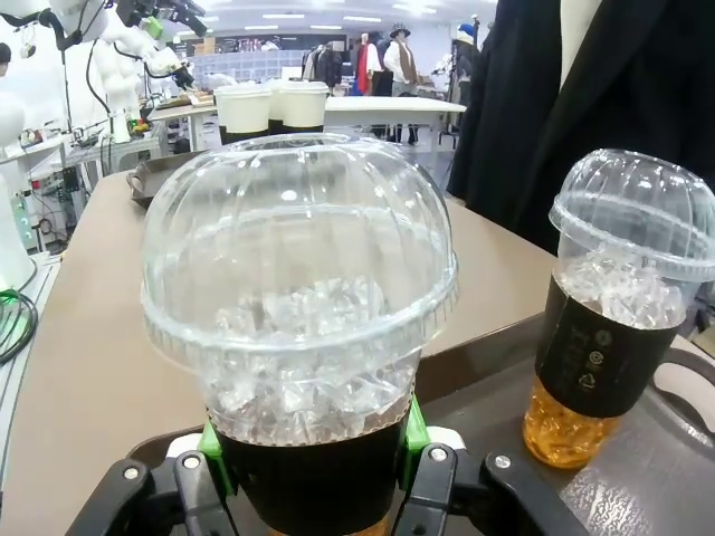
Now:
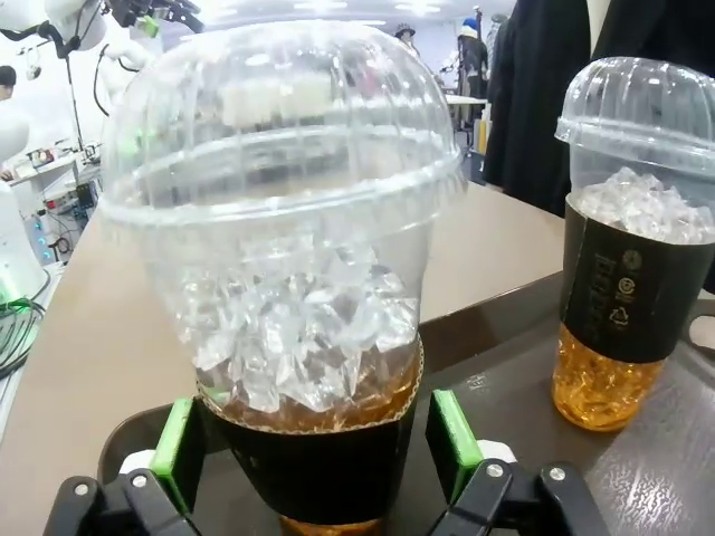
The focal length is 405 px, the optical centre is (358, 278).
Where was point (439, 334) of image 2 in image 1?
[427, 370]
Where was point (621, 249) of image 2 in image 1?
[595, 328]
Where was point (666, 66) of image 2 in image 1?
[660, 169]
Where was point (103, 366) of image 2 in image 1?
[105, 381]
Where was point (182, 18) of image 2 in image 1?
[186, 19]
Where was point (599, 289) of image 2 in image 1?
[572, 357]
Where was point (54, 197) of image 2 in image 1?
[39, 177]
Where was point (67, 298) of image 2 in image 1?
[63, 303]
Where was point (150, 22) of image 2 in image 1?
[154, 24]
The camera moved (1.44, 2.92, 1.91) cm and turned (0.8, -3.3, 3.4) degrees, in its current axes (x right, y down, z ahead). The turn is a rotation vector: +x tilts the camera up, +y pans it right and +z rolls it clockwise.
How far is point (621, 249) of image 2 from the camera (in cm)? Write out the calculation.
Same point in image 1: (595, 328)
Lens distortion: too large to triangulate
Depth ≈ 13.3 cm
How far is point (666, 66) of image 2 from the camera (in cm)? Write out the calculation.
Same point in image 1: (660, 169)
Lens distortion: too large to triangulate
Depth ≈ 10.7 cm
